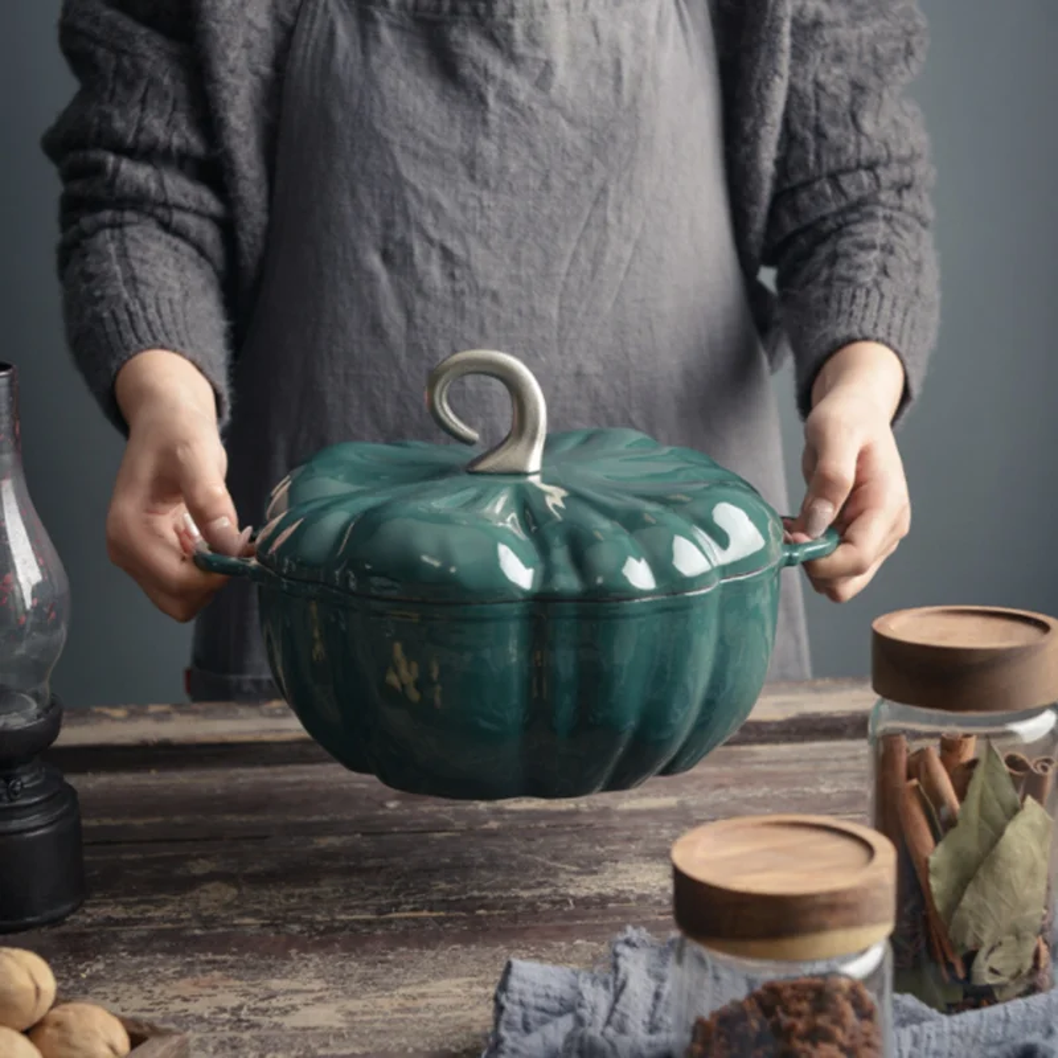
distance from the sweater cuff @ 151,333 to the wooden jar lid @ 786,888 (metres)?
0.676 m
The cinnamon stick @ 922,869 length (metres)?
0.090 m
The sweater cuff @ 151,333 — how wide is it in reality (metres)?
0.094 m
Tell me: the wooden jar lid @ 786,888 or the cinnamon stick @ 922,869, which is nearer the camera?
the wooden jar lid
